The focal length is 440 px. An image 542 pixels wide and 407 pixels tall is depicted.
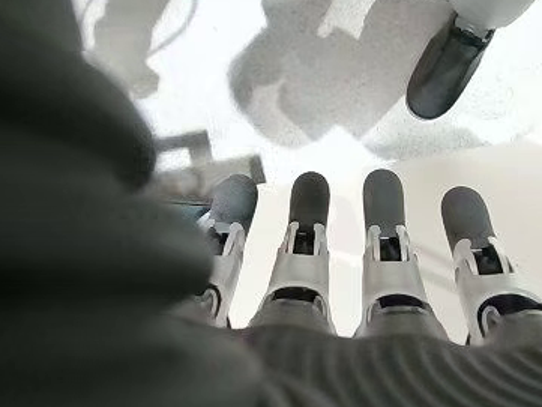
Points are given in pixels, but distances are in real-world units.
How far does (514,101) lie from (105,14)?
1.836ft

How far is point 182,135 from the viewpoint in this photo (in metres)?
0.649

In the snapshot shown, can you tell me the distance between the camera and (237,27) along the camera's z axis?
1.959 feet

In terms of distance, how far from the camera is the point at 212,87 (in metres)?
0.623

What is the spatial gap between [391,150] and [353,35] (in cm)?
15.5

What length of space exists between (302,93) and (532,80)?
0.291 m

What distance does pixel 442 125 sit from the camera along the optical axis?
0.568 meters

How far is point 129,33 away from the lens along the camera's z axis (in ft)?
2.091

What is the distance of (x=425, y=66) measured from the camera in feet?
1.733

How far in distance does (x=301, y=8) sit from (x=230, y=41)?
10.3cm

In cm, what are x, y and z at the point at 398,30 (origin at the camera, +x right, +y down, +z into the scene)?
(15.9, -21.5, 54.4)

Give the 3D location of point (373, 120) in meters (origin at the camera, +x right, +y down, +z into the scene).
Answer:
(0.134, -0.109, 0.576)

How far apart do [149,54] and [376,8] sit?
0.313 metres

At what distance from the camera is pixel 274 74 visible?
1.961 ft

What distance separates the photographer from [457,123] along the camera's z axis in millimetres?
567

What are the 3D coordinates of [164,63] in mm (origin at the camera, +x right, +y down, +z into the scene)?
(-145, -193, 633)

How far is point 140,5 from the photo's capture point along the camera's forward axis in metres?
0.625
